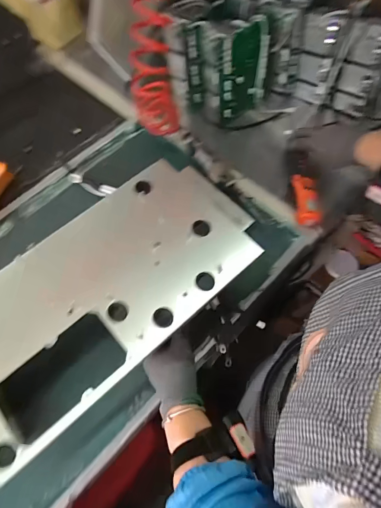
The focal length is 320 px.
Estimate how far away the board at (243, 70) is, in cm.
71.9
